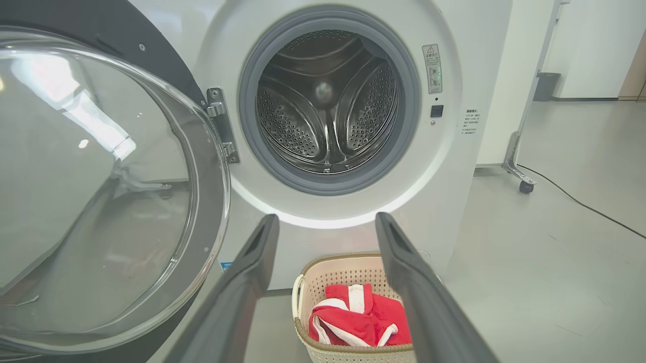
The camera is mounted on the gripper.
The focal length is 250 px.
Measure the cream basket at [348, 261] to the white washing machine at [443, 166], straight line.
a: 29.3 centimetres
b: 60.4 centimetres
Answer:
a
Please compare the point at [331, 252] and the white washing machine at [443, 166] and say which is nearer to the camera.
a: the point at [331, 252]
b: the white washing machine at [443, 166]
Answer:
b
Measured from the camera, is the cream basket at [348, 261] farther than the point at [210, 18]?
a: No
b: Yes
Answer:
b
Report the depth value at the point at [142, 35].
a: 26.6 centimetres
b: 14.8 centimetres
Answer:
a
